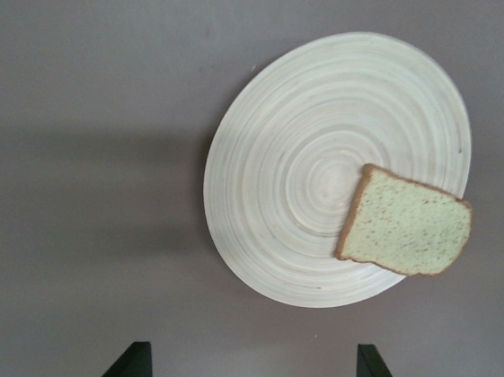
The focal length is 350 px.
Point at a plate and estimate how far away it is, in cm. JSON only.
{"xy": [349, 100], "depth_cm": 35.5}
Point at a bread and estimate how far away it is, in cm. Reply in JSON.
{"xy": [407, 226], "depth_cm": 39.9}
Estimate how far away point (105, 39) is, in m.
0.295
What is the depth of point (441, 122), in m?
0.374
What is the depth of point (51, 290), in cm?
37.1
